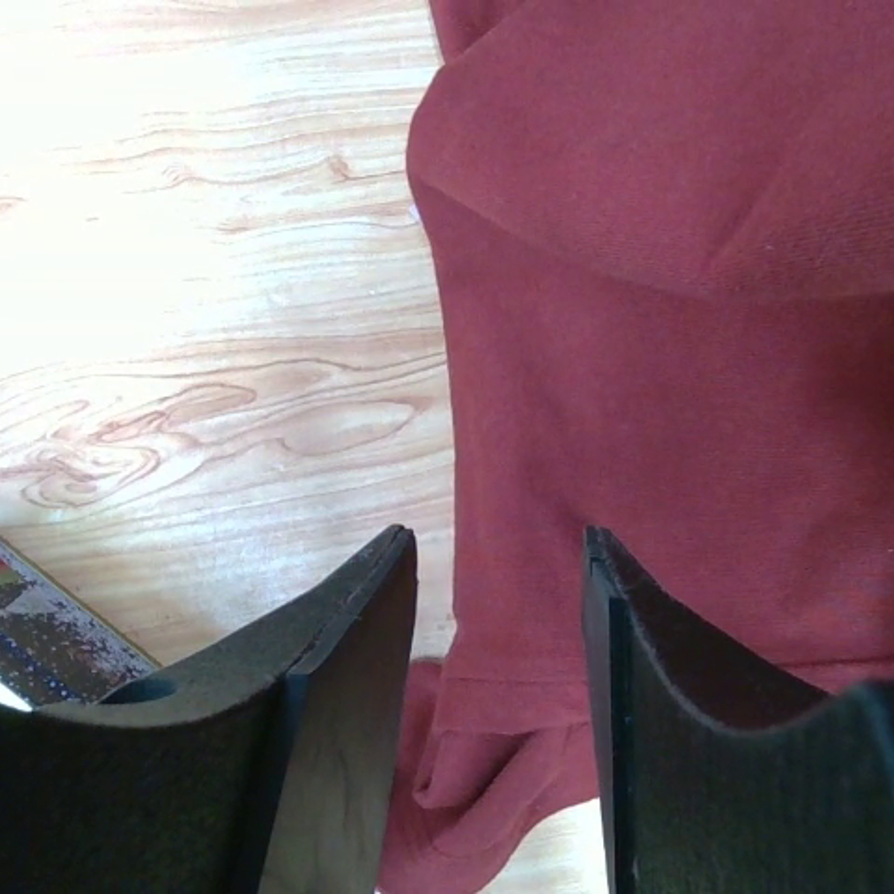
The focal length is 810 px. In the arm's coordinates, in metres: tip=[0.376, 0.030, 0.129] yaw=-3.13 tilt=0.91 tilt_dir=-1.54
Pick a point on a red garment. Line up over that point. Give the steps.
Red garment: pixel (880, 256)
Spot straight below the gripper: (510, 527)
Gap right in the picture ≈ 0.051 m
Gap up in the picture ≈ 0.041 m
Picture right, in the arm's axes = (cos(yaw), sin(yaw)) = (cos(-3.13), sin(-3.13)) = (-1.000, -0.012)
Picture up, in the arm's axes = (-sin(yaw), cos(yaw)) = (0.012, -1.000)
Move = gap right × picture right + gap up × picture up = 0.051 × (-1.000, -0.012) + 0.041 × (0.012, -1.000) = (-0.051, -0.042) m
New position = tip + move = (0.376, 0.030) + (-0.051, -0.042) = (0.325, -0.012) m
Distance to move = √((-0.051)² + (-0.042)²) = 0.066 m
Lined up already (within 0.02 m)? 0.066 ≥ 0.02, so no
